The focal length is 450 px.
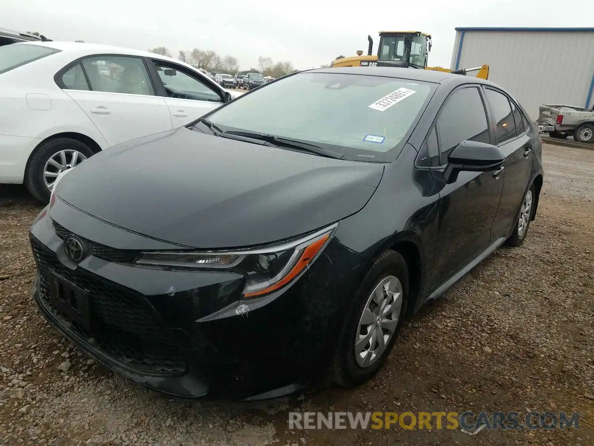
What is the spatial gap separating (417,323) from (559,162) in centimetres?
961

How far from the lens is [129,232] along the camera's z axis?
5.43ft

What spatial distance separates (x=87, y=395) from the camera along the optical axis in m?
1.96

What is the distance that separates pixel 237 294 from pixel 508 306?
2.34 meters

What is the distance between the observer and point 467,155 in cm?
233

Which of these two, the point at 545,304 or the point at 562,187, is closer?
the point at 545,304

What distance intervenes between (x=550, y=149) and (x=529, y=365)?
42.0 feet

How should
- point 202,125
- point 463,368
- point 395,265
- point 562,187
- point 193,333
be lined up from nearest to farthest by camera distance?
point 193,333, point 395,265, point 463,368, point 202,125, point 562,187

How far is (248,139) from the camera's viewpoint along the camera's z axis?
2512 mm

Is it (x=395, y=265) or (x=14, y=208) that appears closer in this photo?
(x=395, y=265)

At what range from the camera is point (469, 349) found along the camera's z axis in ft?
8.53

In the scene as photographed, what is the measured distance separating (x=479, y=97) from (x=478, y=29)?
2224cm

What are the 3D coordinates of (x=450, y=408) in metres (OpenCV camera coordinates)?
(0.72, 0.87, 2.11)

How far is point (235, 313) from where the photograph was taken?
5.12 ft

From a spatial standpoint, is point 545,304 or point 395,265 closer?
point 395,265

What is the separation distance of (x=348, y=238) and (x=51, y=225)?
126 centimetres

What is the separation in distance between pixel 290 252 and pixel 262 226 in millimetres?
141

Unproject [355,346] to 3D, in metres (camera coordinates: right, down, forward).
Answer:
(0.25, 0.53, 1.94)

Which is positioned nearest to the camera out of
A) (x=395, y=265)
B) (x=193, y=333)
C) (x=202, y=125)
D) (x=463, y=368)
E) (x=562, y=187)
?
(x=193, y=333)

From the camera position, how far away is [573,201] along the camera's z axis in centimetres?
648

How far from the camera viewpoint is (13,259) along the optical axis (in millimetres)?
3111

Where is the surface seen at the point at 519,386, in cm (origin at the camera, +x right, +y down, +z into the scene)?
(115, 84, 231)

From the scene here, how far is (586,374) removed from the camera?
2461 mm
